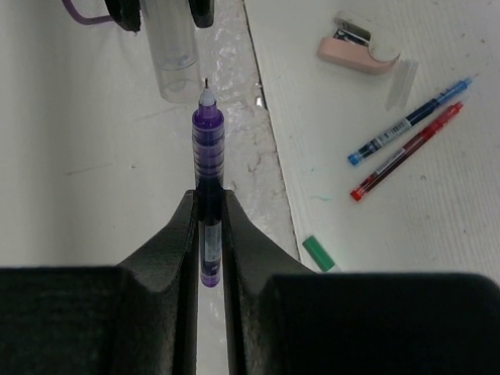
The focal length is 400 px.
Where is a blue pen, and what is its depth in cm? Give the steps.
Position in the image: (424, 111)
Endpoints: (350, 162), (471, 79)
Span in pixels = sqrt((471 - 350)**2 + (162 - 79)**2) = 147 px
Physical span ~ 11.8 cm
Distance from the camera = focal length * physical span / span in pixels = 400 * 11.8 / 147 = 32.1 cm
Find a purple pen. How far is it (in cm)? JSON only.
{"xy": [206, 118], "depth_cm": 11.0}
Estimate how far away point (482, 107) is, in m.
0.318
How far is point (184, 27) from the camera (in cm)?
8.5
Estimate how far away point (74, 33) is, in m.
0.462
